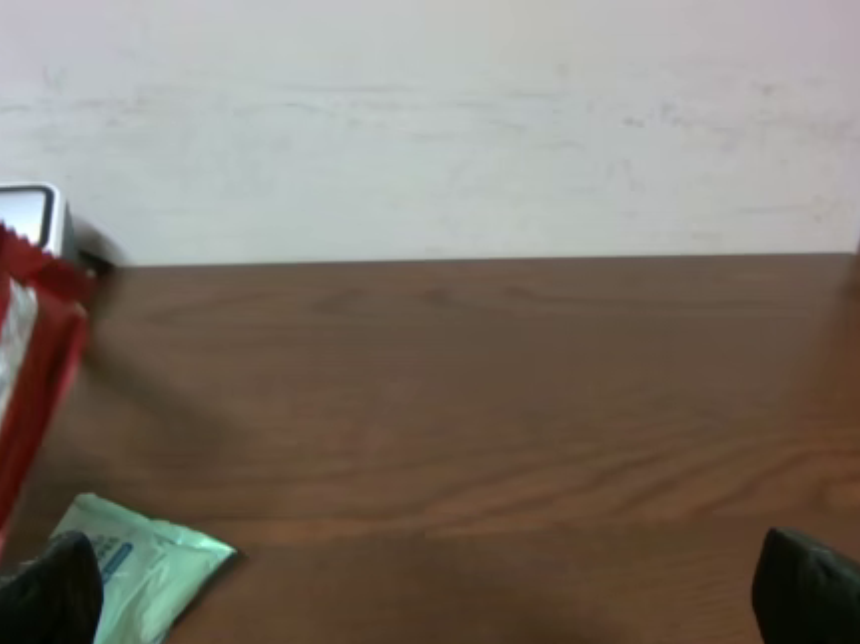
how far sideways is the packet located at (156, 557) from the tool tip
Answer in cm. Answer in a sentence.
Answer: The lateral offset of the packet located at (156, 557) from the gripper fingertips is 11.6 cm to the left.
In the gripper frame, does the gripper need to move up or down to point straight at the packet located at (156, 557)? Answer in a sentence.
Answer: In the gripper's frame, the vertical direction toward the packet located at (156, 557) is down.
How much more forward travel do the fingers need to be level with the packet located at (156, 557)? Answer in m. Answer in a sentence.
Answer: Counting only the direction the gripper points, the packet located at (156, 557) is ahead of the jaw tips by 0.148 m.
